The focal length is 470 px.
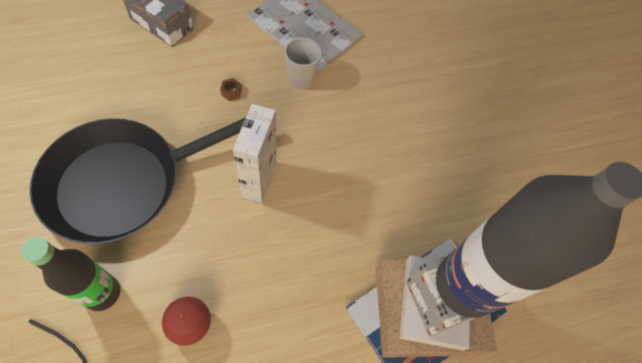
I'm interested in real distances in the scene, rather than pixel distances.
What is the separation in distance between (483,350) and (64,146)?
0.780 metres

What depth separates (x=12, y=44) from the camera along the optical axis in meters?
0.956

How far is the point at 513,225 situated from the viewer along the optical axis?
40.7 centimetres

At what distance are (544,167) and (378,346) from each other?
19.59 inches

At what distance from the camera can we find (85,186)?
2.720 feet

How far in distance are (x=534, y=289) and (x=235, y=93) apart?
26.19 inches

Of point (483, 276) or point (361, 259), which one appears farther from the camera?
point (361, 259)

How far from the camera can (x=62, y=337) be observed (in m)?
0.716

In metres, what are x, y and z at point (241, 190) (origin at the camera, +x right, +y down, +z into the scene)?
(-0.139, 0.015, 0.816)

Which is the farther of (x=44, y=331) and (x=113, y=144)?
(x=113, y=144)

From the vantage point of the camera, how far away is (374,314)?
29.96 inches

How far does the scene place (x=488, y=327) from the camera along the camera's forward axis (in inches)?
28.02

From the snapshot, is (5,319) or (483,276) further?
(5,319)

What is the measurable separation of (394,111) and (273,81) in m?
0.258

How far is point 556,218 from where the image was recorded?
37.2cm

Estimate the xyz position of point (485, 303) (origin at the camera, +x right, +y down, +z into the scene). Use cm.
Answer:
(18.6, 13.8, 52.4)

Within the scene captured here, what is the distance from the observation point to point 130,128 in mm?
855
